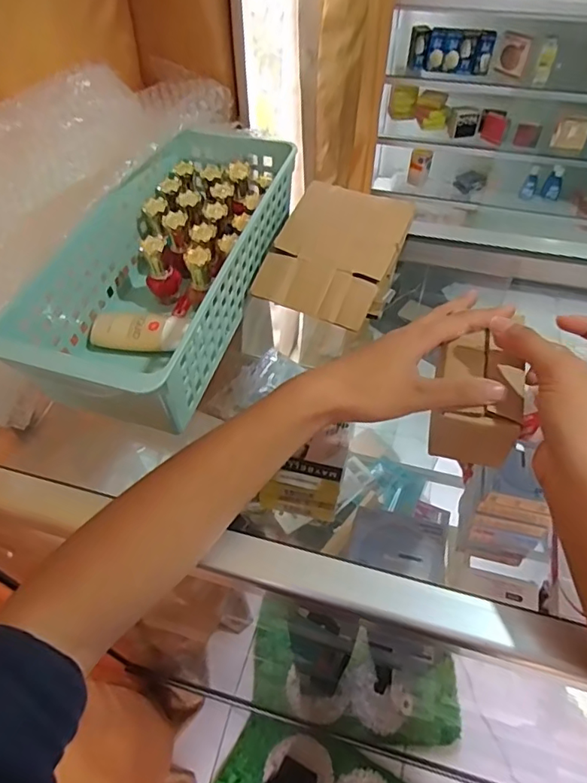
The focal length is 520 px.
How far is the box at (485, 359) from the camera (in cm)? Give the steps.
Edges: (486, 329), (486, 467)
True size: about 9.6 cm
Size in pixels = 467 - 329 = 138 px
Depth = focal length * true size / size in pixels = 520 * 9.6 / 138 = 36.2 cm
